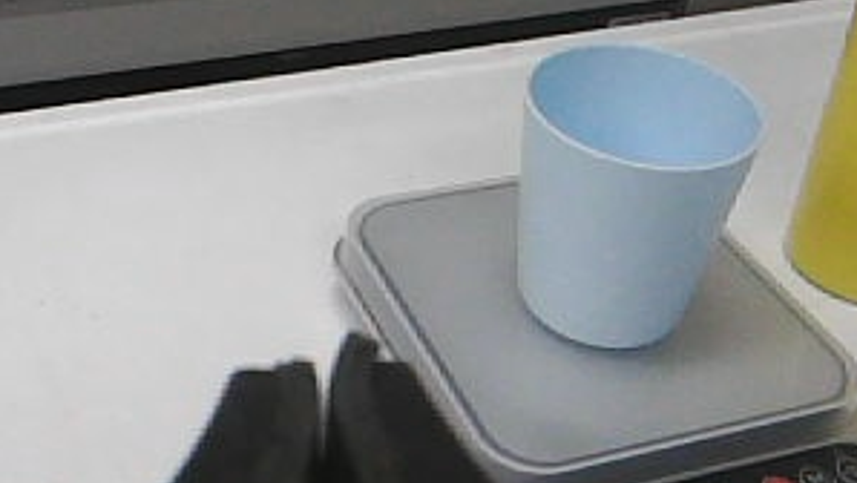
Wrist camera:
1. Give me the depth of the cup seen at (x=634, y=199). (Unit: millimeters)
Its depth is about 429 mm.
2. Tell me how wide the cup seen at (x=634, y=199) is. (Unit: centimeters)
Close to 6.8 cm.
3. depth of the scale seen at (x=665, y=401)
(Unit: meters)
Depth: 0.458 m.
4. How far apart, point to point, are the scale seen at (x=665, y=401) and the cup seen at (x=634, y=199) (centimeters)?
Somewhere around 7.4 cm.
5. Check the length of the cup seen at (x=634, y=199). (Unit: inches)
It comes to about 4.0 in.
